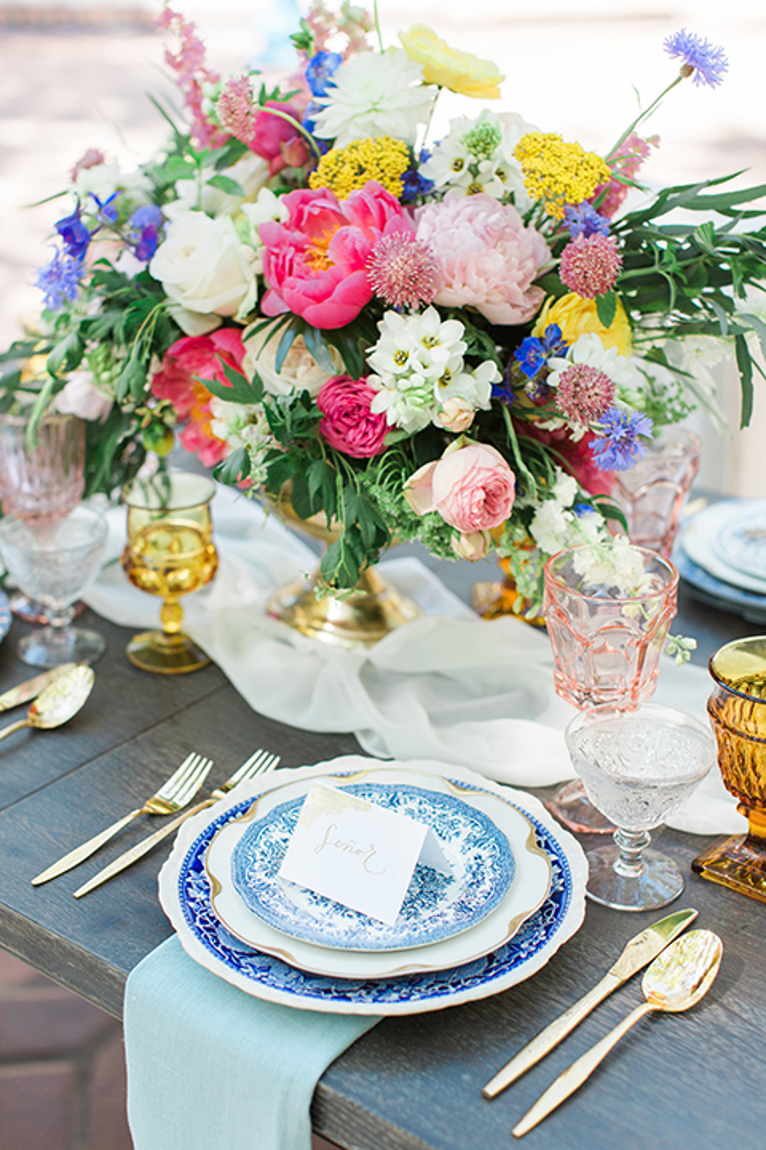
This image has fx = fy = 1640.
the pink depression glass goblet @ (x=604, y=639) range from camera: 108.4cm.
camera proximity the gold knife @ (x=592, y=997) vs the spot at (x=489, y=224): The gold knife @ (x=592, y=997).
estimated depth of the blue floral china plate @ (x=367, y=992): 91.3cm.
